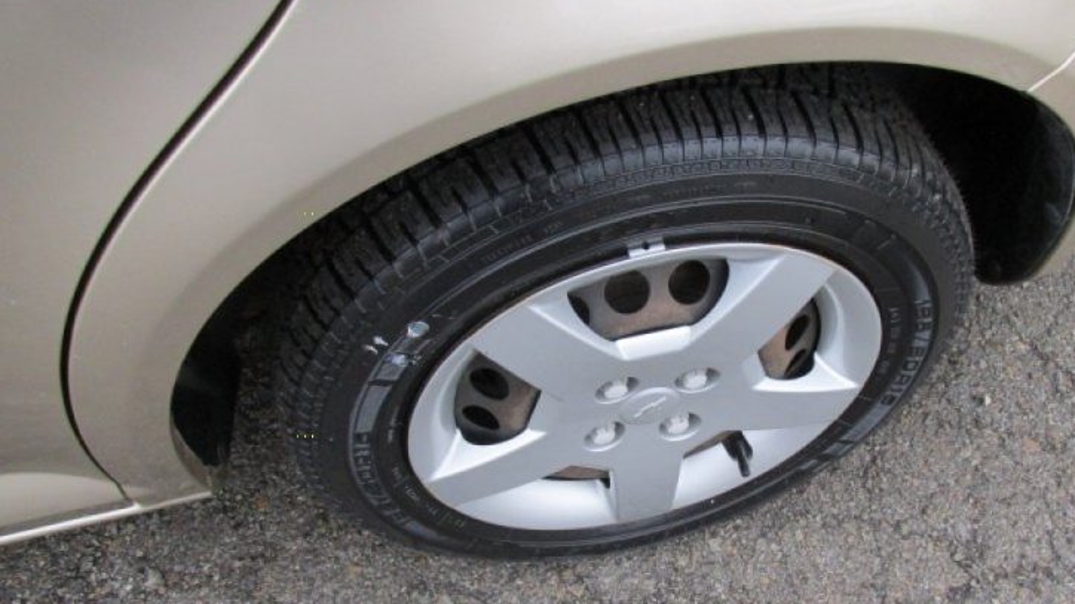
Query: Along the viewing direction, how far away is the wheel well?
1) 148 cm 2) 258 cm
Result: 1) 148 cm
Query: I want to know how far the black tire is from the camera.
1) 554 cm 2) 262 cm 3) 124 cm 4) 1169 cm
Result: 3) 124 cm
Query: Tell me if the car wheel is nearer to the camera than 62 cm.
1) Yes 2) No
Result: 2) No
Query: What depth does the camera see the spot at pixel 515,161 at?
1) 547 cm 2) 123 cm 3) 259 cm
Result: 2) 123 cm
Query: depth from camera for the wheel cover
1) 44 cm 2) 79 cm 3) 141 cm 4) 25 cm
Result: 3) 141 cm
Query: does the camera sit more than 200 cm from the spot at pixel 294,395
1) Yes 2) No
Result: 2) No
